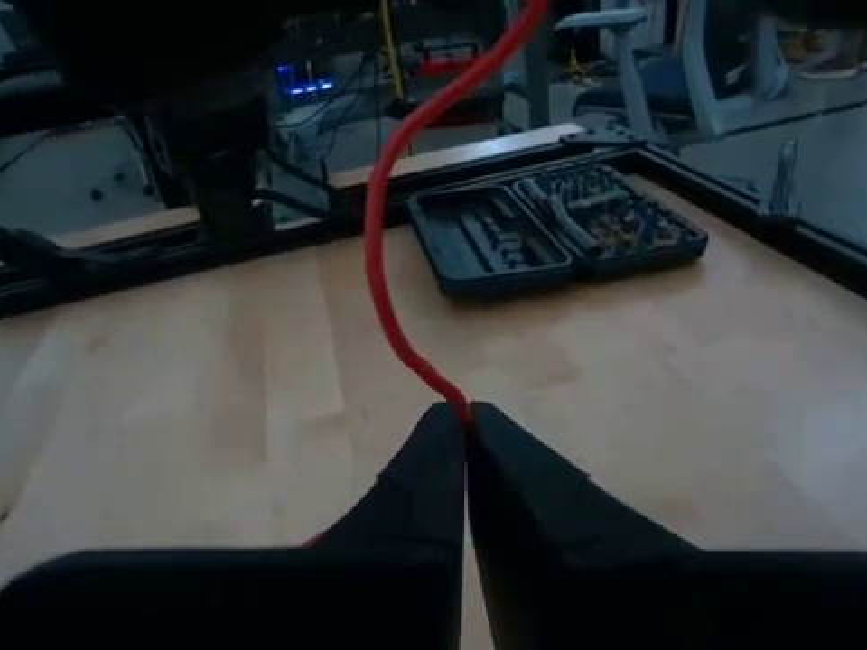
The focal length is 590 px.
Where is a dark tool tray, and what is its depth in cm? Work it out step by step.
Position in the image: (497, 259)
Edge pixels: (425, 252), (548, 231)
Size in the image = sqrt((548 - 425)^2 + (252 - 231)^2) = 125 px
Physical size ≈ 9.3 cm
Distance = focal length * physical size / size in the image = 590 * 9.3 / 125 = 43.9 cm
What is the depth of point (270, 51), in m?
0.110
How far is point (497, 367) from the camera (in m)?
0.329
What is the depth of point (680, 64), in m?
1.653
